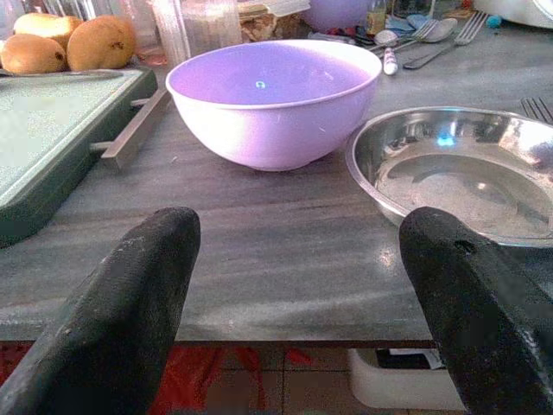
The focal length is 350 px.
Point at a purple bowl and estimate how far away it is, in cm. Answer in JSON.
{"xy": [287, 127], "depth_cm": 18.4}
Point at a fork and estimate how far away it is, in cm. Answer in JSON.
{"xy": [473, 26], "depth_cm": 51.8}
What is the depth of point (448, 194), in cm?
20.9
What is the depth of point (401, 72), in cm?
38.9
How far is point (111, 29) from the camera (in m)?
0.448
